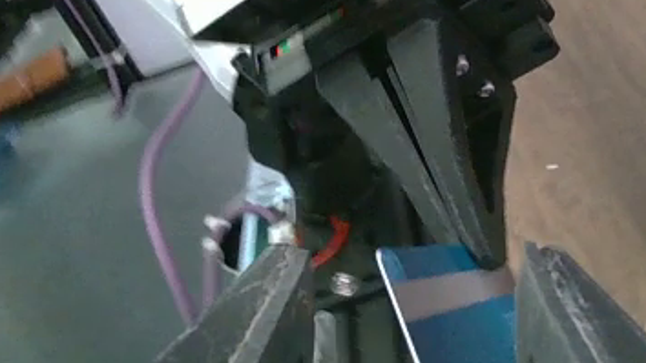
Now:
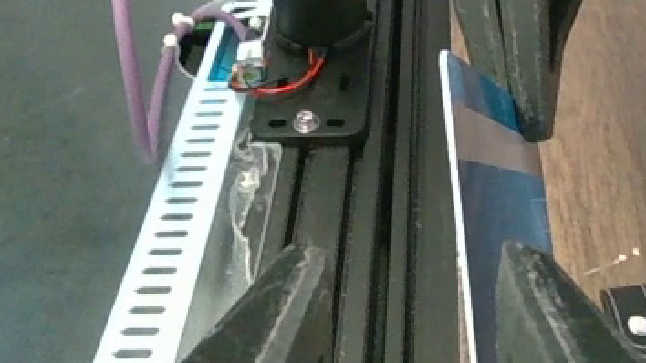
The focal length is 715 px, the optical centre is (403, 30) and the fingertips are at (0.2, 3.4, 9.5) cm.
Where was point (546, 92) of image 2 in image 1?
[488, 231]
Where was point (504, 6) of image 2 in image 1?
[437, 179]
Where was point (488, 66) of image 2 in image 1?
[440, 227]
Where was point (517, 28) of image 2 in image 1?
[451, 192]
